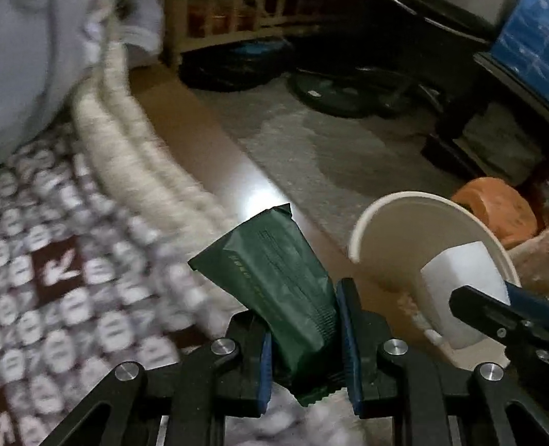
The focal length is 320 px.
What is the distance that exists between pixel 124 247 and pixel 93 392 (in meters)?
0.165

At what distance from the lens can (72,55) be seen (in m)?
0.212

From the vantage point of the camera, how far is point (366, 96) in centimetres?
114.7

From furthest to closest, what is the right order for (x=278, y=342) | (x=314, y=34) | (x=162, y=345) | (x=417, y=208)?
(x=314, y=34)
(x=417, y=208)
(x=162, y=345)
(x=278, y=342)

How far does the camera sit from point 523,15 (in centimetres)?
54.1

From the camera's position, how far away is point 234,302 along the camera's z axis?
7.13 inches

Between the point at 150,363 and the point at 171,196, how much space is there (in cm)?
11.2

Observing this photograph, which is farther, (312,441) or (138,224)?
(138,224)

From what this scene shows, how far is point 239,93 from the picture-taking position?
3.617 ft

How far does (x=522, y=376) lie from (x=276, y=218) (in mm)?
118

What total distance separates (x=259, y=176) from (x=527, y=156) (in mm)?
928

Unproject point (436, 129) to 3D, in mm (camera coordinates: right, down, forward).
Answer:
(566, -330, 985)

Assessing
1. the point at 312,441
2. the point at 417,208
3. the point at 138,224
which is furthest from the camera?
the point at 417,208

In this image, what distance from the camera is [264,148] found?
952 mm

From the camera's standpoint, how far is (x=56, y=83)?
220 millimetres

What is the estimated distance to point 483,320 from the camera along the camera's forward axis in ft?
0.411

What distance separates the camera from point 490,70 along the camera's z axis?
68.2 centimetres

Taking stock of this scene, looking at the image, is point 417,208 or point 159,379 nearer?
point 159,379

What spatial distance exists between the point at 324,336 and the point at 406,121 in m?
1.281

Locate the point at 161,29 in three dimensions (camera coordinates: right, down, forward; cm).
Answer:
(-15.3, -24.4, 33.6)

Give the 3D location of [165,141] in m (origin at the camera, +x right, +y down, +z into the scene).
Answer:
(-0.107, -0.078, 0.289)

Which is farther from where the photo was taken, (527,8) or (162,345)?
(527,8)

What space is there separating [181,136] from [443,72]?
1.257m
